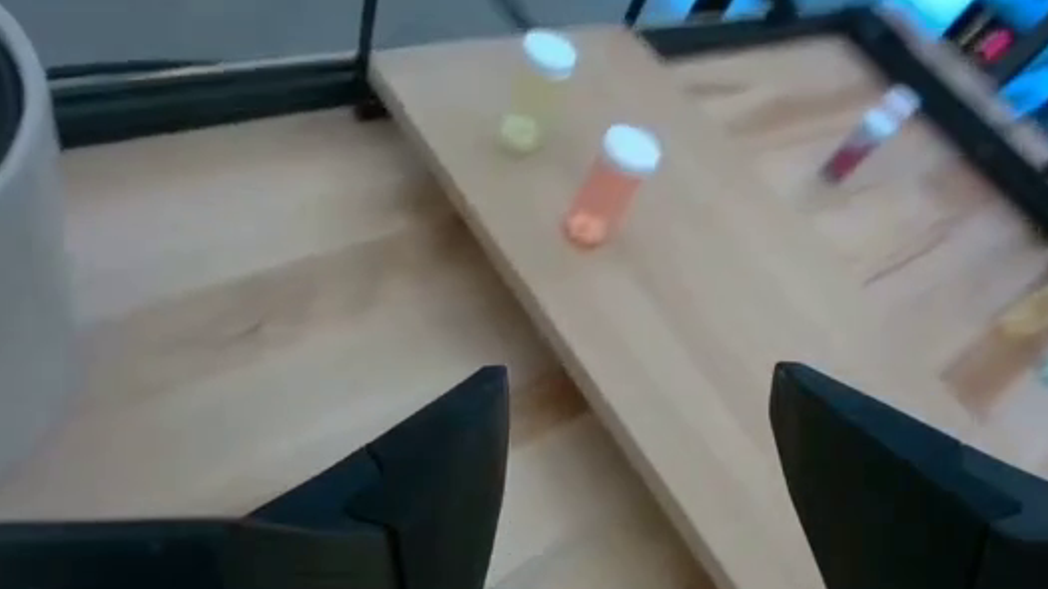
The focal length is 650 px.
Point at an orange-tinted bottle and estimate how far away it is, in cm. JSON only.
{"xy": [625, 164], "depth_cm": 28.4}
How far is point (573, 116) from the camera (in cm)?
38.1
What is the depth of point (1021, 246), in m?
0.581
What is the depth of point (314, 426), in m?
0.276
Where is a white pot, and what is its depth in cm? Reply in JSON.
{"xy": [4, 308], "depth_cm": 17.7}
